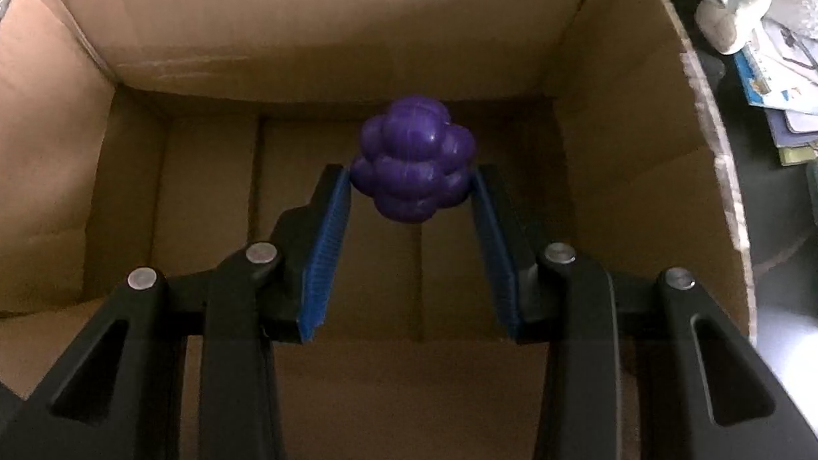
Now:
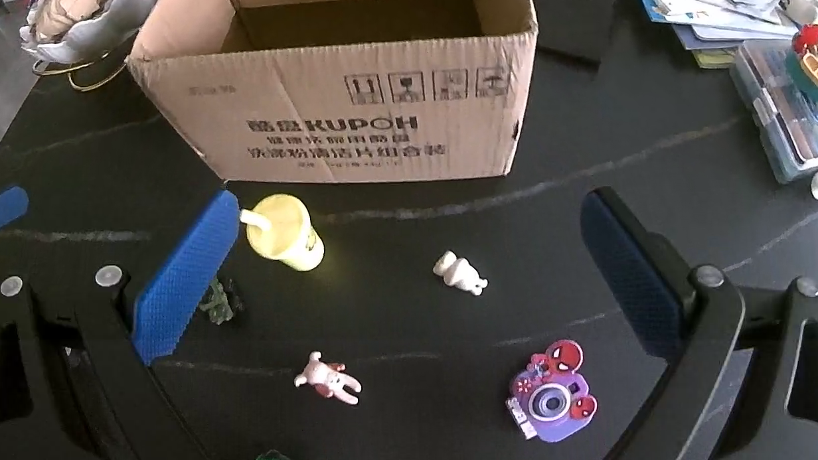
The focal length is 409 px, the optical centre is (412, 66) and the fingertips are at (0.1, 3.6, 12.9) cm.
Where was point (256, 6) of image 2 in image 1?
[150, 90]
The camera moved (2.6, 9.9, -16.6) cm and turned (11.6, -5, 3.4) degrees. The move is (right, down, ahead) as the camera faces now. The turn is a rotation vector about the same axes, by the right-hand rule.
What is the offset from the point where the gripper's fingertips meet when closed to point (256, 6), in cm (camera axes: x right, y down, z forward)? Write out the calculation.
Match in image 1: (150, 90)
Lens distortion: significant, but it mostly cancels in the depth
With the camera's turn undone = (150, 90) rotated by (-11.6, 5, -3.4) degrees = (194, 186)
Disparity in y = 186 - 6 = 180 px
Pixels from centre = 186 - 66 = 120 px
Depth = (focal length * move down - pixels from centre * move ahead) / disparity = (409 * 9.9 - 120 * (-16.6)) / 180 = (4049.1 - (-1992)) / 180 = 6041.1 / 180 = 33.6 cm
Right of the camera: about -13.6 cm
Down from the camera: about -5.2 cm
From the fingertips = (right, down, depth) - fingertips = (-13.6, -5.2, 33.6) - (0.1, 3.6, 12.9) = (-13.7, -8.8, 20.7) cm
Is that point where the fingertips would close? no
